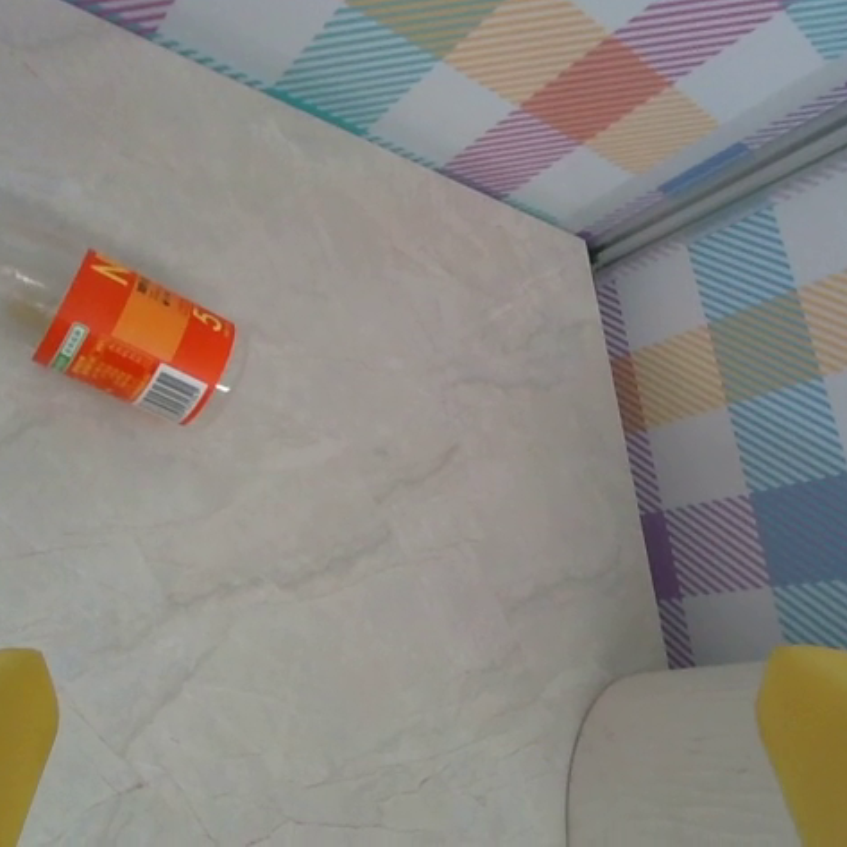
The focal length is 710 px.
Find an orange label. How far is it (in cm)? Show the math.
Position in the image: (126, 335)
Endpoints: (61, 304), (216, 382)
Span in the image = √((216 − 61)² + (382 − 304)²) = 174 px
True span ≈ 7.3 cm
Depth = focal length × true span ÷ span in the image = 710 × 7.3 ÷ 174 = 29.8 cm
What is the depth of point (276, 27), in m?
0.461
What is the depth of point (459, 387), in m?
0.541
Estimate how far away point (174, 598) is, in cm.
34.9
